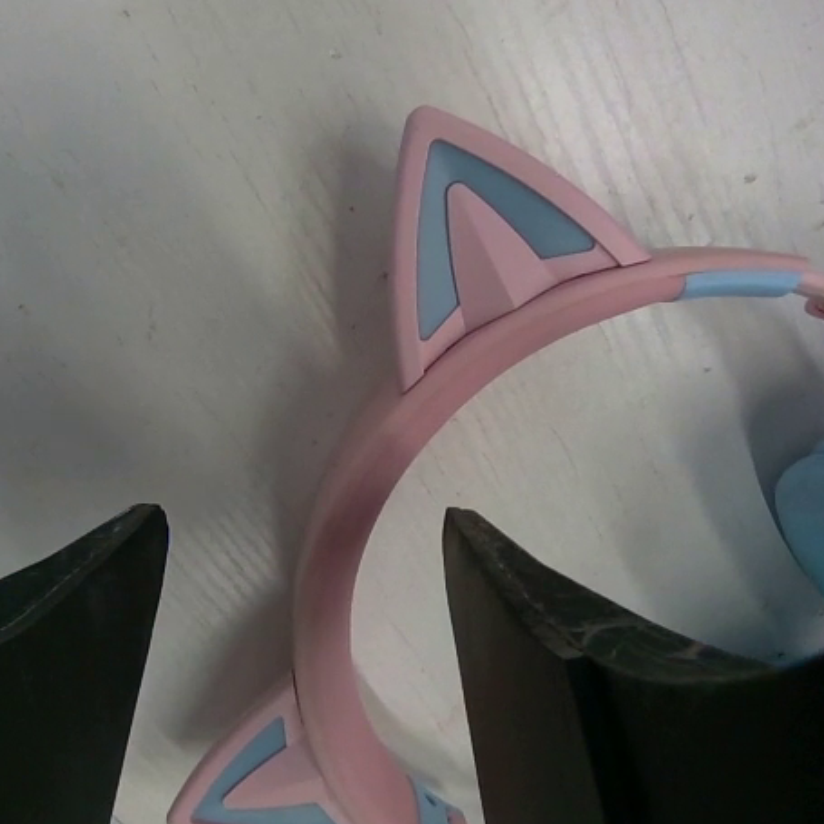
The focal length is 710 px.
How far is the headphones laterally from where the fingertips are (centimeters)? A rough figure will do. 4 centimetres to the right.
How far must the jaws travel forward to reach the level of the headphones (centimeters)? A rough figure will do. 3 centimetres.
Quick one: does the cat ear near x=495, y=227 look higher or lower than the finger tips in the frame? Higher.
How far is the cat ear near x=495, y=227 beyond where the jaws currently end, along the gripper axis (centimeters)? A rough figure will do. 3 centimetres.
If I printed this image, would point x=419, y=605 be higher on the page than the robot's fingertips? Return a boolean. False.
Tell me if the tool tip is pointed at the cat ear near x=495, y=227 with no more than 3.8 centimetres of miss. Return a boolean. False
